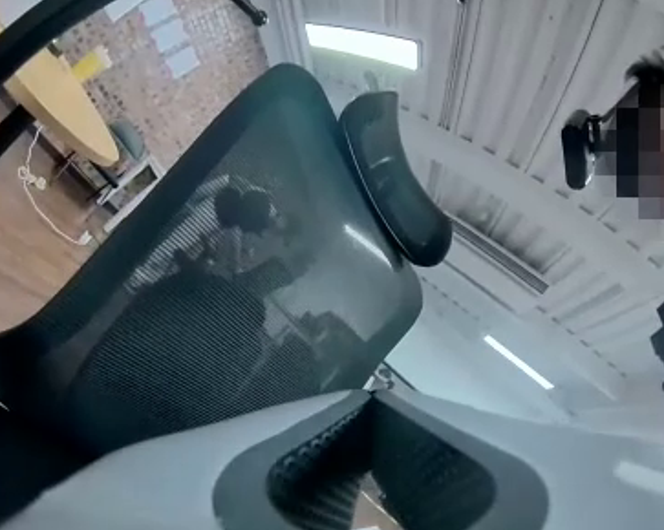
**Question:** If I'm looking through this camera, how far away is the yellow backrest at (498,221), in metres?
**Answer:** Can't see any yellow backrest.

